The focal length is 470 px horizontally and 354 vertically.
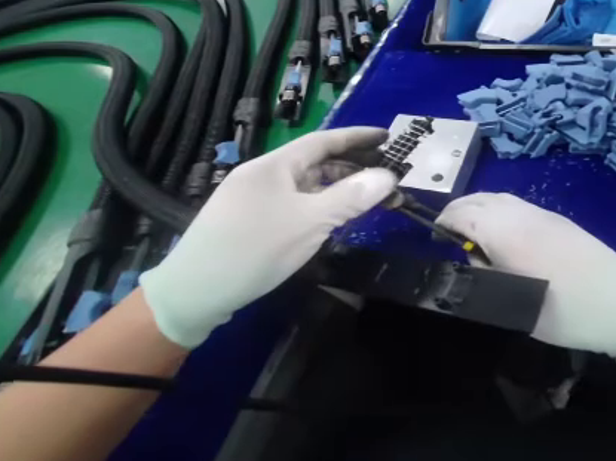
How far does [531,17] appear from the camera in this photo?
59.7 centimetres

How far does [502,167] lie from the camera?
17.33 inches

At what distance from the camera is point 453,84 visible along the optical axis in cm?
54.2

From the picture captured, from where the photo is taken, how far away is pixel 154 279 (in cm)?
29.0

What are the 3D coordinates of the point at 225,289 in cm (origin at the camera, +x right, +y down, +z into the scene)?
(-3.7, 3.6, 28.6)

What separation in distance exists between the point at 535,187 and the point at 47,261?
58.1 cm

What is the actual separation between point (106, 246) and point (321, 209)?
352 millimetres

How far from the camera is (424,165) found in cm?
41.7

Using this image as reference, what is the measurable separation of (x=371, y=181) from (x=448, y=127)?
18.2 centimetres

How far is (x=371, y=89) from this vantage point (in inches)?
23.17

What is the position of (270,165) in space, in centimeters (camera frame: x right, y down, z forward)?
(-2.2, -4.9, 29.1)

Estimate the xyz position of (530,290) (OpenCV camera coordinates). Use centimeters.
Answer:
(11.3, 4.4, 24.5)

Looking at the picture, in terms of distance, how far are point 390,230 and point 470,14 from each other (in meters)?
0.511

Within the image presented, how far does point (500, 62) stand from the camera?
0.528 m

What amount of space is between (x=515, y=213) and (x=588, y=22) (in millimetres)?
560

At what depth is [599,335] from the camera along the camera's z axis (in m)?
0.253

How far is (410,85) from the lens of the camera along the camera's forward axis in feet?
1.860
